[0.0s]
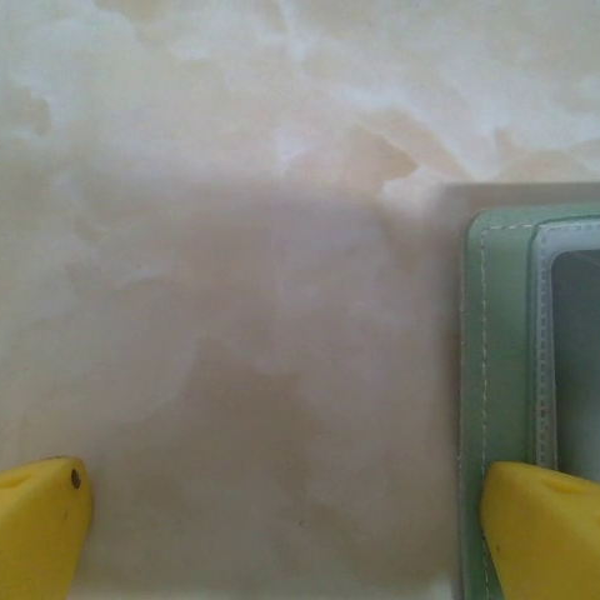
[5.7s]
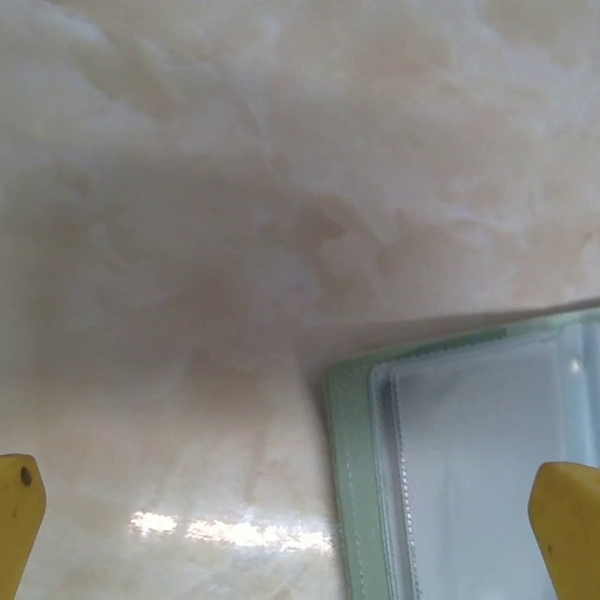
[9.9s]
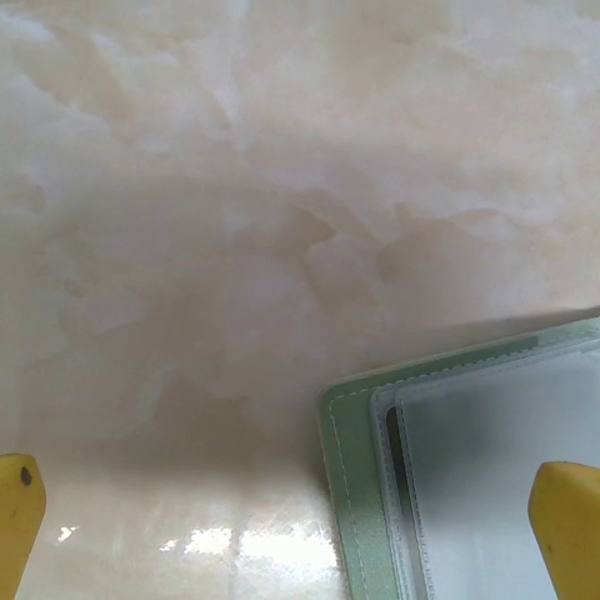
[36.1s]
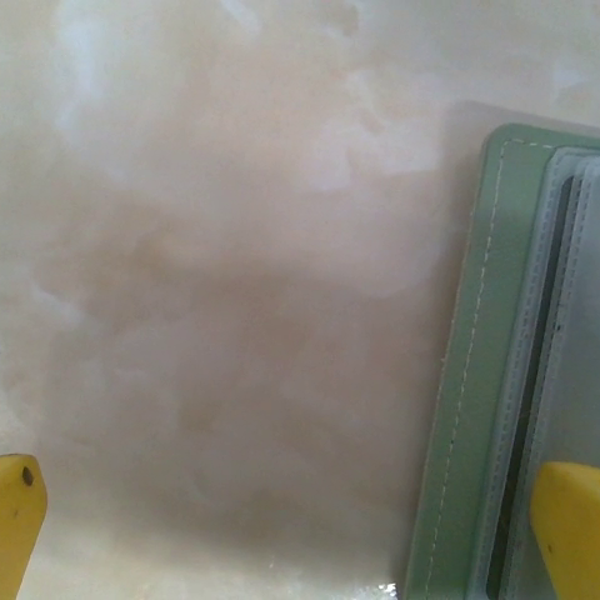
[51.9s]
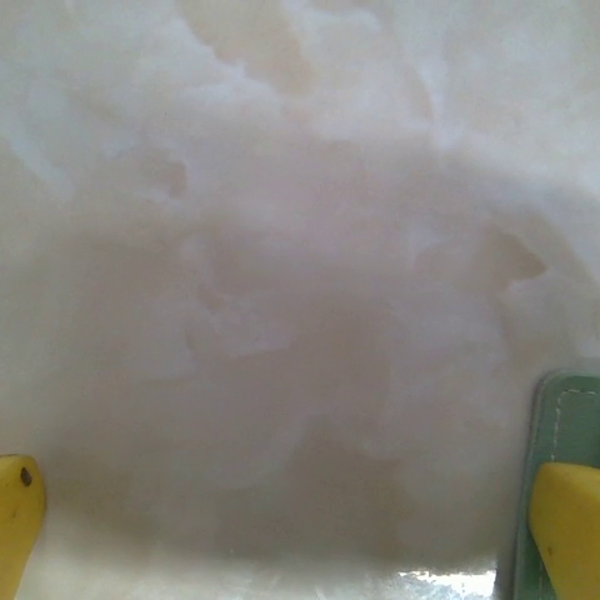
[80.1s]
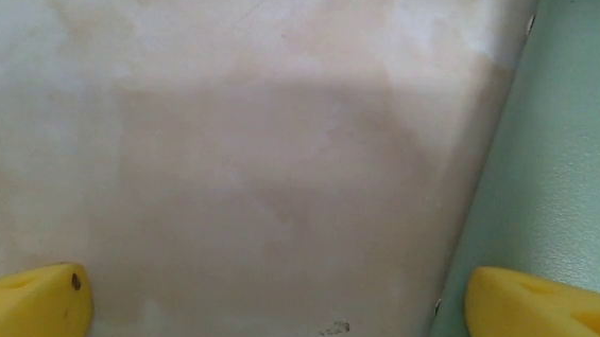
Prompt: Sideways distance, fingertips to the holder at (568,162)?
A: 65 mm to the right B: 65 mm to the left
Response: A

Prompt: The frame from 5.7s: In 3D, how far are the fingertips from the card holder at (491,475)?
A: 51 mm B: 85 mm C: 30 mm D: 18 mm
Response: B

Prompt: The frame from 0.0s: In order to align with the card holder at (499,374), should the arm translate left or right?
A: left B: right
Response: B

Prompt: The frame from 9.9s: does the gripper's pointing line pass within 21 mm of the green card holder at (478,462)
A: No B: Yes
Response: A

